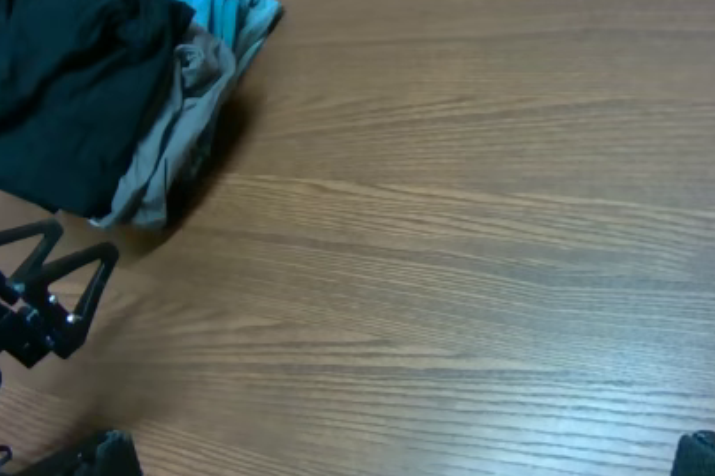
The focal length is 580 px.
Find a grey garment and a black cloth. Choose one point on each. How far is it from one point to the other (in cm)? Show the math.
Grey garment: at (179, 137), depth ≈ 59.7 cm
Black cloth: at (61, 32), depth ≈ 55.4 cm
Gap across the image ≈ 13.7 cm
Depth gap = 59.7 - 55.4 = 4.3 cm
Distance = sqrt(gap across the image^2 + depth gap^2) = sqrt(13.7^2 + 4.3^2) = 14.4 cm
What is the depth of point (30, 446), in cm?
57.5
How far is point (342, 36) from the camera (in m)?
0.743
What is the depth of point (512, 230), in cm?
53.5
